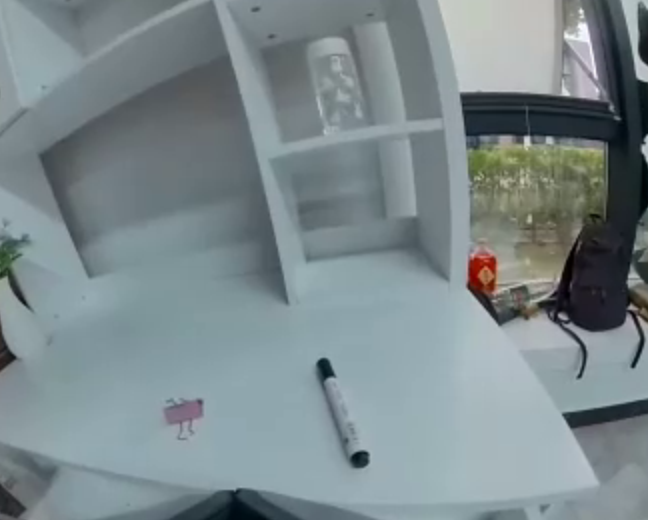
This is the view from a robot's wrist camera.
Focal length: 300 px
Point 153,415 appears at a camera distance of 0.28 m.
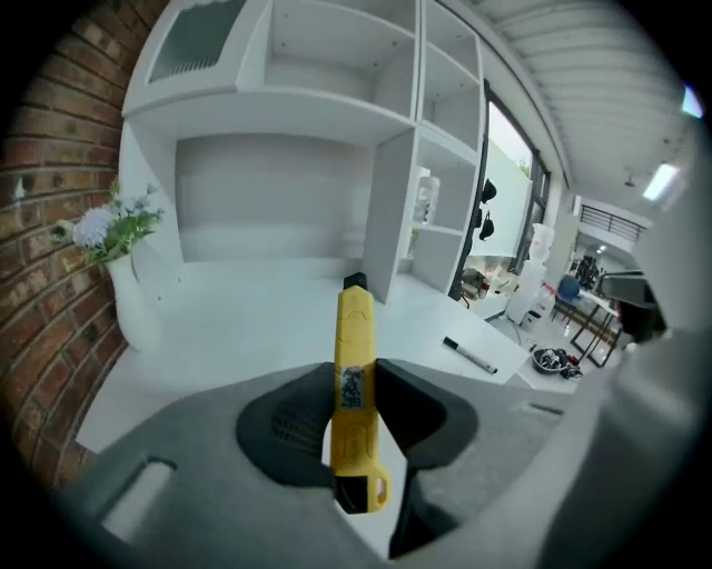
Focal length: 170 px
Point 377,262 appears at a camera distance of 0.56 m.
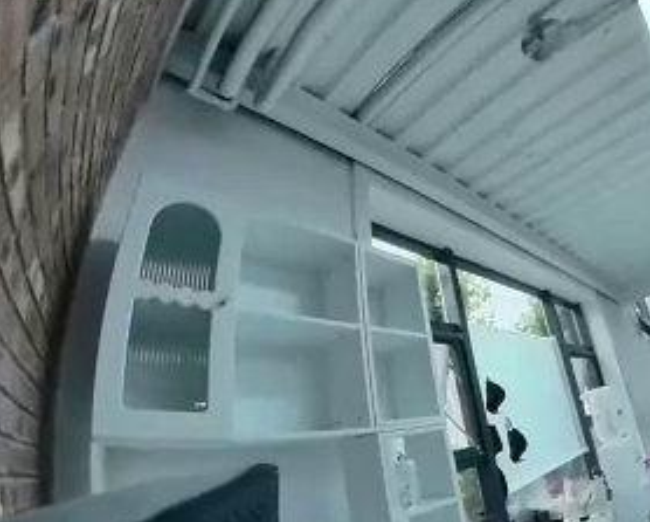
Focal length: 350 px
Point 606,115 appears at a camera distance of 1.68 m.
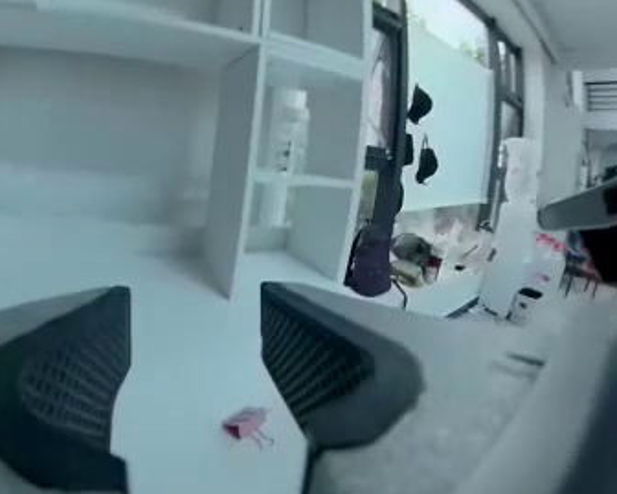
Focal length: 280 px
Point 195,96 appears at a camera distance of 0.63 m.
